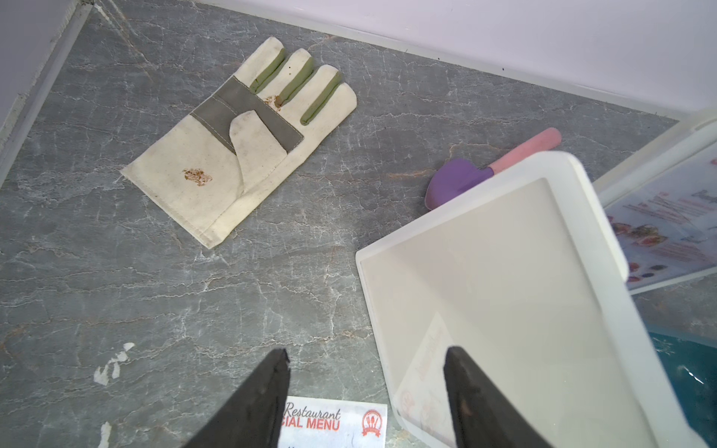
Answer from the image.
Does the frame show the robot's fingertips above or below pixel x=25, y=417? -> above
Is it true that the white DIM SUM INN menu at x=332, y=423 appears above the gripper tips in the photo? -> no
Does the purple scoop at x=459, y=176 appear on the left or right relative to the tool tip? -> right
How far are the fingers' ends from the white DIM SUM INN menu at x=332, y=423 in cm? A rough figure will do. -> 21
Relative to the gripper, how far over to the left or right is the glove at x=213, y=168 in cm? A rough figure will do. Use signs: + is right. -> -17
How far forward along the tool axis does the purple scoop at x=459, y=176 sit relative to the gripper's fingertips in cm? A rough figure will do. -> 26
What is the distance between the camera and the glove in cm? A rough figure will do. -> 29
